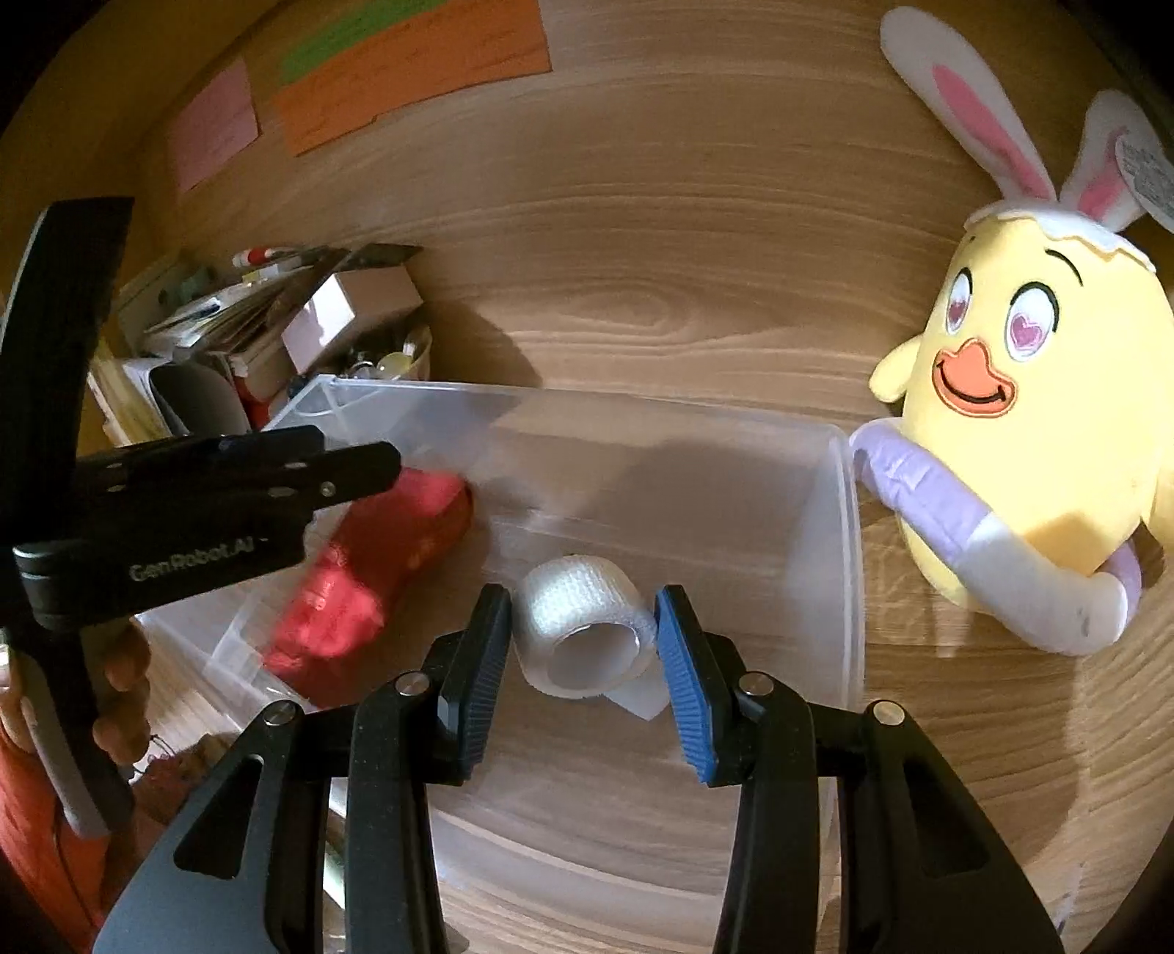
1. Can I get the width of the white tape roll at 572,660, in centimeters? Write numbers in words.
three centimetres
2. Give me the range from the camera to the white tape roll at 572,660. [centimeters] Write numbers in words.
twelve centimetres
